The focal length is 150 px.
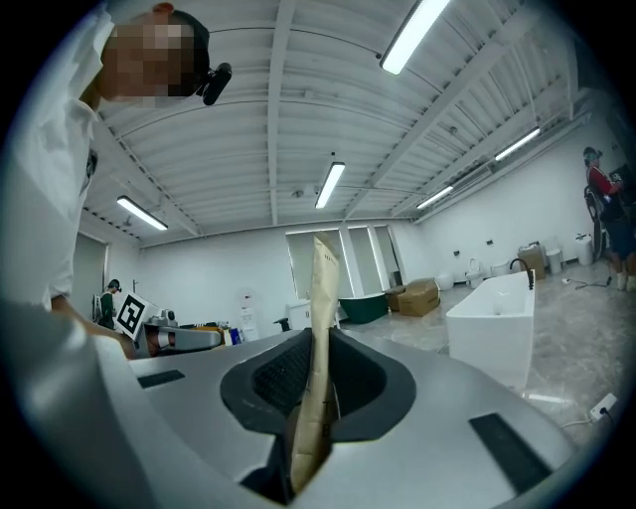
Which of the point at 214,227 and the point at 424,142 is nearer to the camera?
the point at 424,142

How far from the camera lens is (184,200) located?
2.07 m

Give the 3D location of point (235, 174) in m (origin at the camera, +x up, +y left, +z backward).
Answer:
(1.265, 1.308, -1.963)

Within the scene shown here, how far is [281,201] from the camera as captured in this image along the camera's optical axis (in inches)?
118.43

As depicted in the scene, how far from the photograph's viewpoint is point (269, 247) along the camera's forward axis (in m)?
3.70

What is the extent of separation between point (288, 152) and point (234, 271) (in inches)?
112.27

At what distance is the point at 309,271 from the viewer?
3897 millimetres

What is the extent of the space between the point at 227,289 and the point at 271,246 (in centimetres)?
152.7

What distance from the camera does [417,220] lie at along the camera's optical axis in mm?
4691

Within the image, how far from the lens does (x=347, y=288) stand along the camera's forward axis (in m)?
4.08

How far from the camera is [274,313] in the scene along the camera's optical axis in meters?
3.36

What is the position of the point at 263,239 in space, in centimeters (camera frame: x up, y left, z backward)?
(44.8, 143.8, -369.2)

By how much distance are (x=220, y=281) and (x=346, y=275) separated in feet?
10.71

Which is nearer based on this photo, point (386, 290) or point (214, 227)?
point (214, 227)

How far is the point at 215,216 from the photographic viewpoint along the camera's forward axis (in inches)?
112.37

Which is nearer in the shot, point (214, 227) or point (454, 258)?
point (214, 227)

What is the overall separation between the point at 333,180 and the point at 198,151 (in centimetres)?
193.5

